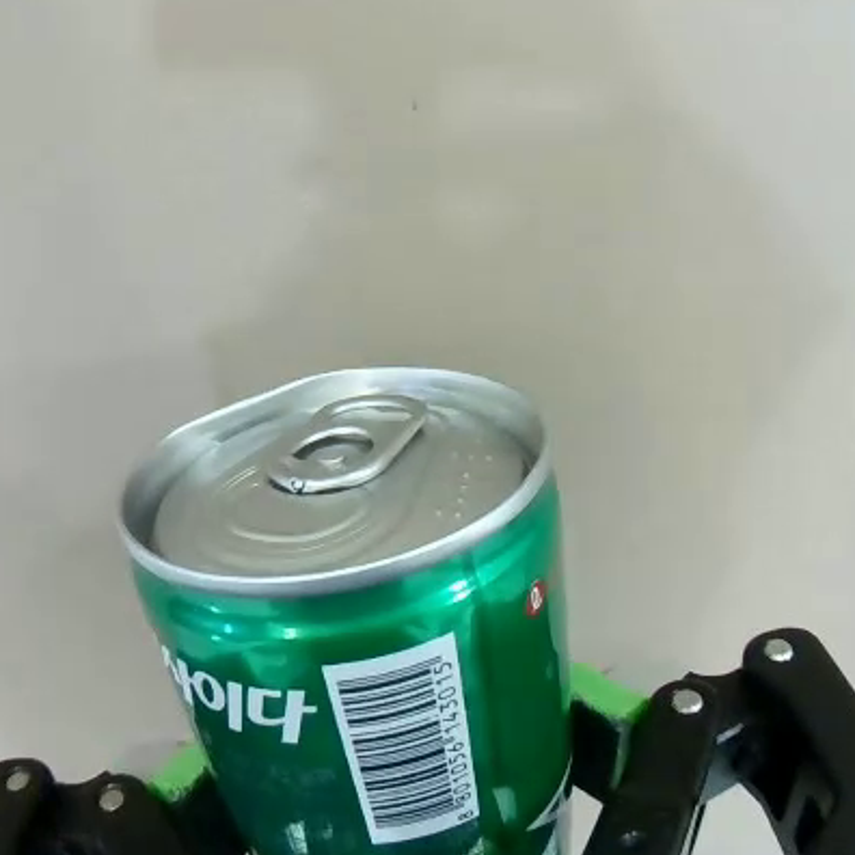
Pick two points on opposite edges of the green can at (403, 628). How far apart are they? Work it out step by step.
True span: about 5.2 cm
Edge pixels: (167, 665), (562, 604)
Span in the image = sqrt((562 - 167)^2 + (665 - 604)^2) = 400 px
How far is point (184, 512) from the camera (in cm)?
10.2
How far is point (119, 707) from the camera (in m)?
0.18
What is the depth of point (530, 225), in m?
0.13
